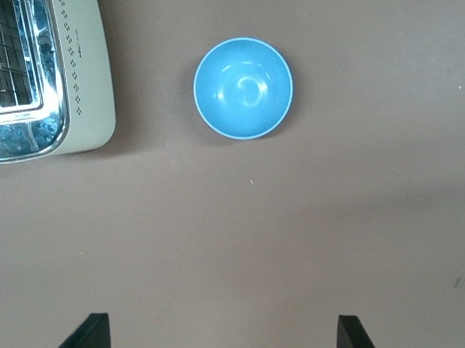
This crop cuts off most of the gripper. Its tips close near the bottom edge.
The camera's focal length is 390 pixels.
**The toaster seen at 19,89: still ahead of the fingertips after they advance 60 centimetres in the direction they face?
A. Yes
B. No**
B

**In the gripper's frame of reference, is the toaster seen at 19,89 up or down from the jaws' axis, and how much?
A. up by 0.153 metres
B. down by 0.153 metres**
A

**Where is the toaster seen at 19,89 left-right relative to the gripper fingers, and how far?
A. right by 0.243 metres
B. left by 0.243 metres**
B

